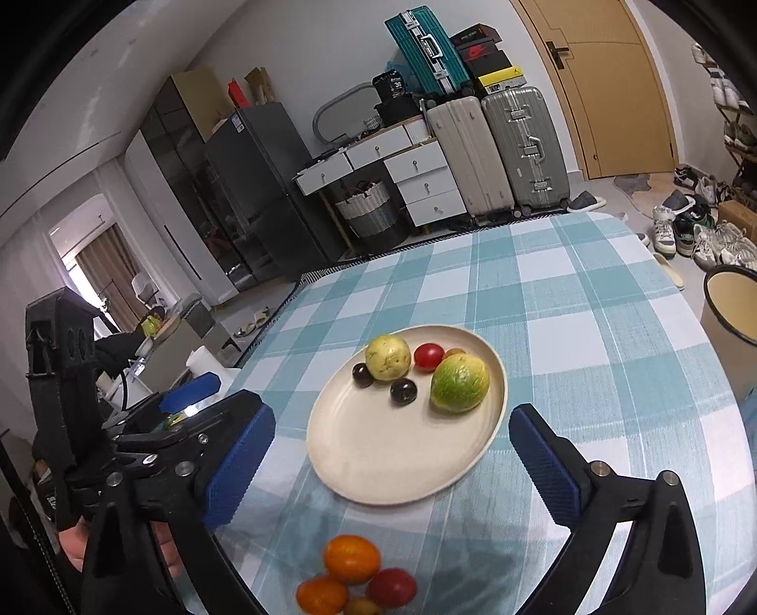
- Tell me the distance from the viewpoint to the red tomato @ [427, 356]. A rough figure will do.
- 285 millimetres, roughly.
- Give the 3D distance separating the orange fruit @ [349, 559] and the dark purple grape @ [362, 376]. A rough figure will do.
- About 194 millimetres, straight-line.
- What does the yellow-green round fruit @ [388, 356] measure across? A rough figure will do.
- Something like 45 millimetres.
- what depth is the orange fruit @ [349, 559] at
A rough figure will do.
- Approximately 149 millimetres.
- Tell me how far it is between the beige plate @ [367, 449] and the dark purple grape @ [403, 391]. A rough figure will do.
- About 65 millimetres, straight-line.
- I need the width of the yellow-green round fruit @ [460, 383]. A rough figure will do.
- Best guess: 47 millimetres.
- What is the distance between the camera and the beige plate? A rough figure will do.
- About 255 millimetres from the camera.
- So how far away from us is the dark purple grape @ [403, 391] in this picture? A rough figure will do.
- That's 269 millimetres.
